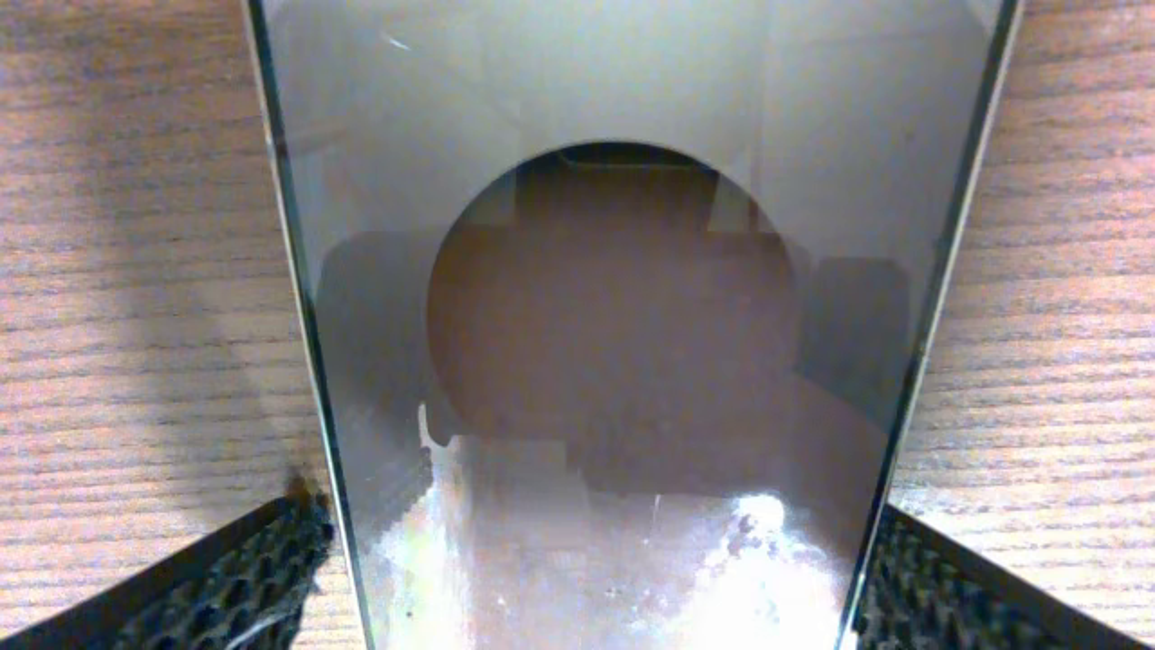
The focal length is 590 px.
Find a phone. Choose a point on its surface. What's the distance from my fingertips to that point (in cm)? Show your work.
Where the fingertips would meet: pixel (576, 533), depth ≈ 9.5 cm
Phone: pixel (623, 197), depth ≈ 6.8 cm
Ahead = object depth - fingertip depth = 6.8 - 9.5 = -2.7 cm
Right of the fingertips ≈ 0.6 cm
Down from the fingertips ≈ -4.9 cm
Total distance = √(ahead² + right² + down²) = √((-2.7)² + 0.6² + (-4.9)²) = 5.6 cm
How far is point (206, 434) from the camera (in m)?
0.09
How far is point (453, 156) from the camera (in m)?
0.07
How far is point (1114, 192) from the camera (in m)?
0.07
